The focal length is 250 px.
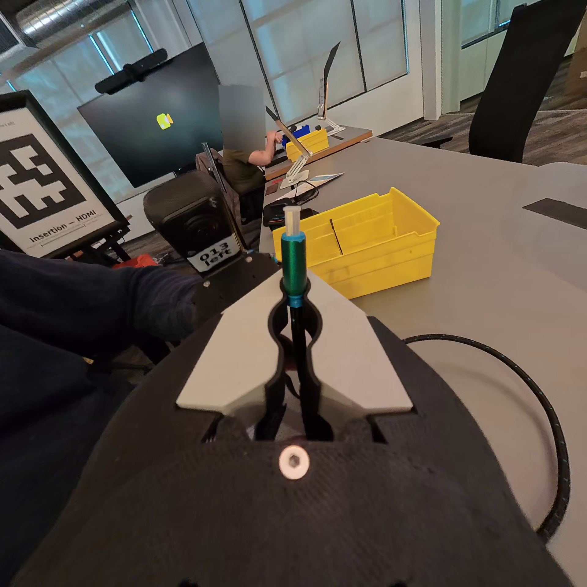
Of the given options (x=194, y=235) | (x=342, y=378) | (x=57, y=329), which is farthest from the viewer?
(x=57, y=329)

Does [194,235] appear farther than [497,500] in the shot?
Yes

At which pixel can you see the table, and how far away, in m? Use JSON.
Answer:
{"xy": [476, 286], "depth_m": 0.380}

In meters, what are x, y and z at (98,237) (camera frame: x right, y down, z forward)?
(-0.519, -0.150, 0.654)

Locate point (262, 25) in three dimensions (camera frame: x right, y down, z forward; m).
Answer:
(-0.459, -4.006, 3.681)

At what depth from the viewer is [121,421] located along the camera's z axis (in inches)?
2.36

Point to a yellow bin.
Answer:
(365, 244)

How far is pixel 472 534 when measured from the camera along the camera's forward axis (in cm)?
4.1

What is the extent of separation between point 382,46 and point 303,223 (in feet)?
17.087

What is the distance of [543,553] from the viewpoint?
42mm

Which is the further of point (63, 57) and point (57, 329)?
point (63, 57)

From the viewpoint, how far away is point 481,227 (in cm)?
48.6

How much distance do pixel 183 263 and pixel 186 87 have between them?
202.1cm

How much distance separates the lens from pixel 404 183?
2.625 ft

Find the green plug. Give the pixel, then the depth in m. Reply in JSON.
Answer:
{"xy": [293, 260], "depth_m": 0.104}

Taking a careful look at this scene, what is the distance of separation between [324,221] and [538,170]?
1.692 feet

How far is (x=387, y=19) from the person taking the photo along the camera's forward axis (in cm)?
372.9

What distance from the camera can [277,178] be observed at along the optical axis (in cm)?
167.6

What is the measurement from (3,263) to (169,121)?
362.9 cm

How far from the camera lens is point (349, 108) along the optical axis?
4256mm
